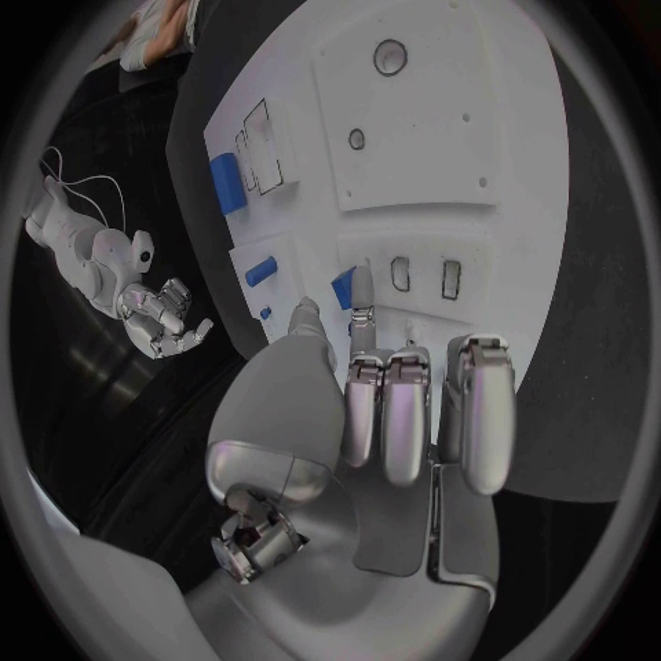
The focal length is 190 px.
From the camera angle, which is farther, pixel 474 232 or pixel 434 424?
pixel 434 424

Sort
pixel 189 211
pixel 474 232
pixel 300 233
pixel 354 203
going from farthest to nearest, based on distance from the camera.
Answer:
1. pixel 189 211
2. pixel 300 233
3. pixel 354 203
4. pixel 474 232

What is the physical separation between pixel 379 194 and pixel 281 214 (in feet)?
0.356

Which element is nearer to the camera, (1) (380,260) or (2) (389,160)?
(2) (389,160)

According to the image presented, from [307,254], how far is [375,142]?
107 millimetres

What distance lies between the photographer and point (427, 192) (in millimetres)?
92

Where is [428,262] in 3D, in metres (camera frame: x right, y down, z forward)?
(0.065, -0.038, 0.114)

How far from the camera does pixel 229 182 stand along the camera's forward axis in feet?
0.540

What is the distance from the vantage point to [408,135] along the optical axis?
82 mm

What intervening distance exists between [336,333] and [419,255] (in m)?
0.121

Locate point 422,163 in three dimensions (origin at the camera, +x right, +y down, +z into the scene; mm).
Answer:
(53, -81, 86)

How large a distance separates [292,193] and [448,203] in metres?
0.134

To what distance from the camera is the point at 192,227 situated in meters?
0.314

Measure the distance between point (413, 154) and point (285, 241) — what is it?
135mm

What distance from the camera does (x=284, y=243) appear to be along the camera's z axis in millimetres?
180

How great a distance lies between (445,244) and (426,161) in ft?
0.142

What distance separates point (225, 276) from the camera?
315mm

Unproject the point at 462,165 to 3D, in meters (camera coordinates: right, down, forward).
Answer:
(0.073, -0.075, 0.074)

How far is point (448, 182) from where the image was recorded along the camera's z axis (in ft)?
0.272

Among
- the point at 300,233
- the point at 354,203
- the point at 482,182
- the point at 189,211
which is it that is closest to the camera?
the point at 482,182

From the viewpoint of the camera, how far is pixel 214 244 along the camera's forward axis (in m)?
0.290

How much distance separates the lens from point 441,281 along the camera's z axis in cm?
11.5
